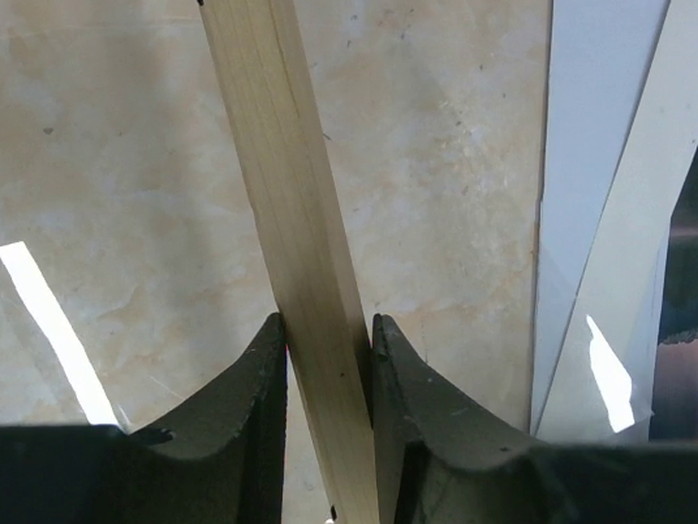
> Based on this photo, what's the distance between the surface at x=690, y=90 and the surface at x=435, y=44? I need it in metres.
~0.133 m
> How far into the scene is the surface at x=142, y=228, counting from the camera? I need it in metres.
~0.271 m
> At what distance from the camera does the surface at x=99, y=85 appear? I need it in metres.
~0.254 m
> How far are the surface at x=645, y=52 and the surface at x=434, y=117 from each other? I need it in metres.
~0.110 m
